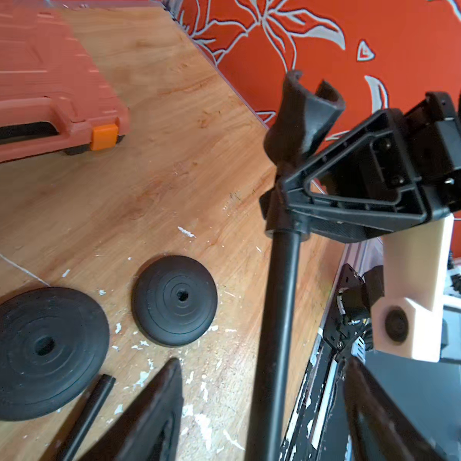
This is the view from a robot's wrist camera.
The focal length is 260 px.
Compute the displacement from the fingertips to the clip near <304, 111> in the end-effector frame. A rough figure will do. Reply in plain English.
That's 2 centimeters to the right, 8 centimeters up and 9 centimeters forward.
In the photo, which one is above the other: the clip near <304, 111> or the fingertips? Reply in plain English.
In the photo, the clip near <304, 111> is above the fingertips.
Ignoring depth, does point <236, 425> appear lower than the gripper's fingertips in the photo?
Yes.
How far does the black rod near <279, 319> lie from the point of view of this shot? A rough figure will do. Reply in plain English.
It's about 13 centimeters away.
